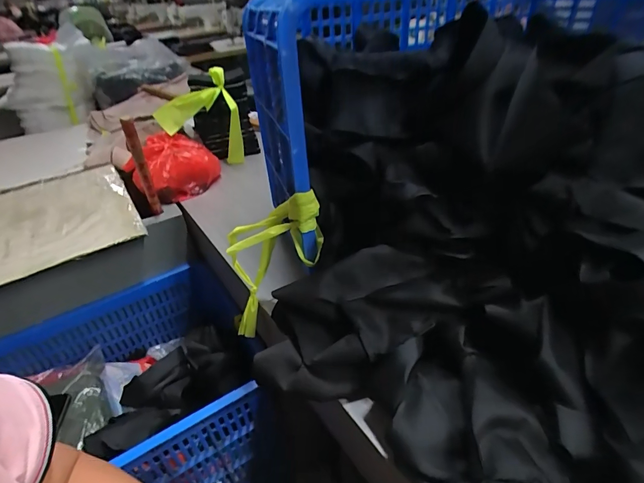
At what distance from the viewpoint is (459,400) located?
0.402 metres

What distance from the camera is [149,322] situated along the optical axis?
0.919 meters

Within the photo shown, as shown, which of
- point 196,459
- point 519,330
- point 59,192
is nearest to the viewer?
point 519,330

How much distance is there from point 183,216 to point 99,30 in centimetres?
195.4

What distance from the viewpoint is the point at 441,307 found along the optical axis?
427 mm

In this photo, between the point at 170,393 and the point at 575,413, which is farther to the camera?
the point at 170,393

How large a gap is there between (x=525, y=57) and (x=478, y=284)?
0.790 feet

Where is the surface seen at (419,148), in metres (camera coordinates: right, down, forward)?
(0.121, -0.116, 0.465)

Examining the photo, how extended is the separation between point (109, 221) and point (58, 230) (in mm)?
109

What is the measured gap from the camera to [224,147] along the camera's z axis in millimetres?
1046

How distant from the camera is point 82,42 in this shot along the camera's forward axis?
5.940ft

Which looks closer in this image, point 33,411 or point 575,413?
point 33,411

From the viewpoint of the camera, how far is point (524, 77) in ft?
1.255

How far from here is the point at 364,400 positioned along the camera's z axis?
450 millimetres

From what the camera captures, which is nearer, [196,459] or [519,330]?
[519,330]

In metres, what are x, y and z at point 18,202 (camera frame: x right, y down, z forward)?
(-0.741, -0.096, 0.913)

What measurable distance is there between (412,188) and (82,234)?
697 mm

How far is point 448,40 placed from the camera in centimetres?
45.7

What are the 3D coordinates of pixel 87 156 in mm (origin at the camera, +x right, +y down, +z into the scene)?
(-714, -258, 1139)

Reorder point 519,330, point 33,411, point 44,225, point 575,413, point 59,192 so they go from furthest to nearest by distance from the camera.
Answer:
point 59,192, point 44,225, point 519,330, point 575,413, point 33,411

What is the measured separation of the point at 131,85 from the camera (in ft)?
5.028

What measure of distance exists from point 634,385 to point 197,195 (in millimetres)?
844

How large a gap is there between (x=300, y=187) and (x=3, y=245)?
0.721m
